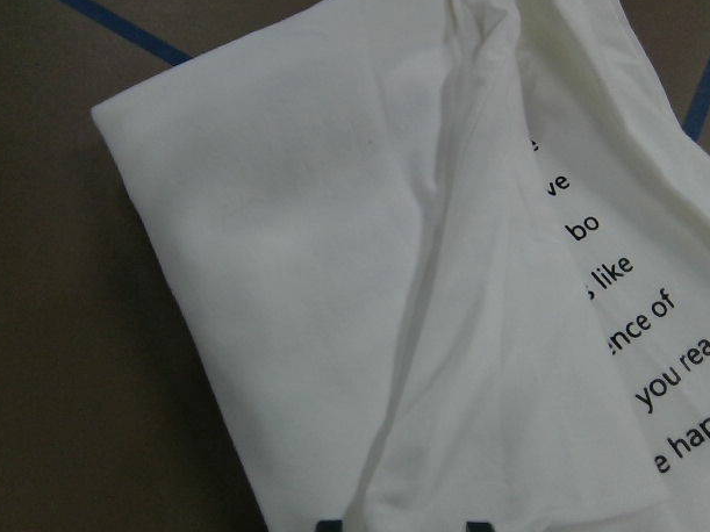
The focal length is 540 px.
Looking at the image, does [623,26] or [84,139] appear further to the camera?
[623,26]

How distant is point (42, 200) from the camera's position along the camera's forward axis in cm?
23.7

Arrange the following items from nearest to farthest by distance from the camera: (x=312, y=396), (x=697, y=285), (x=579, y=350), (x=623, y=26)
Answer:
(x=312, y=396)
(x=579, y=350)
(x=697, y=285)
(x=623, y=26)

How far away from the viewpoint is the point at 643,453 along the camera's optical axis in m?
0.199

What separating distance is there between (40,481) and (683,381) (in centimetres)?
24.8

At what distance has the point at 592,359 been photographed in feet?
0.689

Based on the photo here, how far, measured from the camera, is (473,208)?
8.52 inches

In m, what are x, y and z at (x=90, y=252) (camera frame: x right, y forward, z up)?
(-0.112, 0.229, 0.006)

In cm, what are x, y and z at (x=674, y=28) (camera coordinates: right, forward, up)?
(19.1, 31.8, 14.2)

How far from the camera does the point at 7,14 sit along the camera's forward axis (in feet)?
0.913

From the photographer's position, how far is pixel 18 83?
26.1 cm

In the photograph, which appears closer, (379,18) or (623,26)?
(379,18)

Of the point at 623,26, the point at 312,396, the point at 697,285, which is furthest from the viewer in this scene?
the point at 623,26

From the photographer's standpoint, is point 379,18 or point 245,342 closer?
point 245,342

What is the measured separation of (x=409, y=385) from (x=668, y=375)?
11.0cm

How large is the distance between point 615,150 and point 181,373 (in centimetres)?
21.3

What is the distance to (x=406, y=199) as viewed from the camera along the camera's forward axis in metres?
0.217

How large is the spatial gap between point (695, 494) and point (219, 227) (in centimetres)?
20.8

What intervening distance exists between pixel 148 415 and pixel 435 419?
0.107 metres

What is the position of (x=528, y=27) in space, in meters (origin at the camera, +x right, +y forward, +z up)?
(0.082, 0.251, 0.113)

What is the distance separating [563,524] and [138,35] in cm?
29.5

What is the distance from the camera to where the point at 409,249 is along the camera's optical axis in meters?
0.211

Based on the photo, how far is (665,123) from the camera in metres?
0.251
